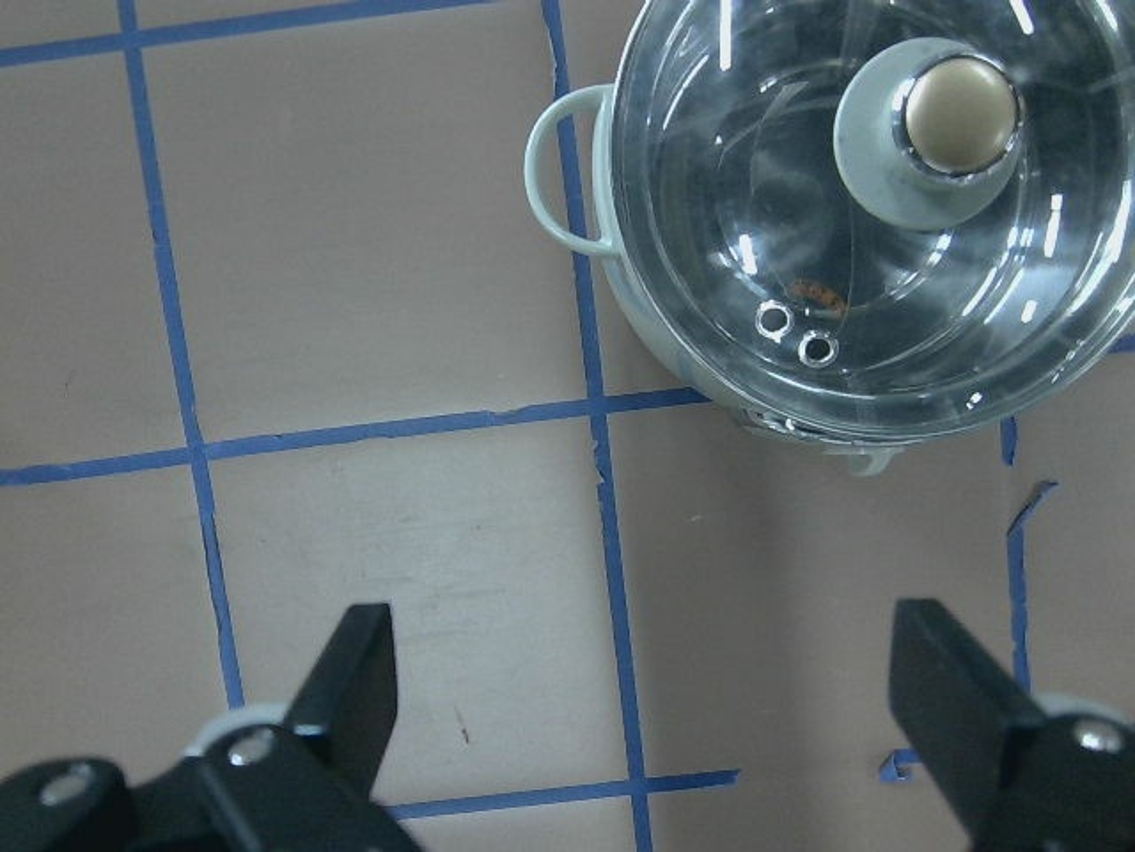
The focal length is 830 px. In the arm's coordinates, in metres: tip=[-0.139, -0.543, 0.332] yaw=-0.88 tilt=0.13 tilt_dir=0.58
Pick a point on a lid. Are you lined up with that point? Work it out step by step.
Lid: at (873, 194)
Going straight down, the gripper lands at: (607, 446)
Error right in the picture ≈ 0.097 m
Error up in the picture ≈ 0.111 m
Picture right, in the arm's axes = (cos(yaw), sin(yaw)) = (cos(-0.88), sin(-0.88)) = (0.637, -0.771)
Picture up, in the arm's axes = (-sin(yaw), cos(yaw)) = (0.771, 0.637)
Move = error right × picture right + error up × picture up = 0.097 × (0.637, -0.771) + 0.111 × (0.771, 0.637) = (0.147, -0.004) m
Target = tip + move = (-0.139, -0.543) + (0.147, -0.004) = (0.008, -0.547) m
Distance to move = √(0.147² + (-0.004)²) = 0.147 m
Lined up (within 0.02 m)? 0.147 ≥ 0.02, so no
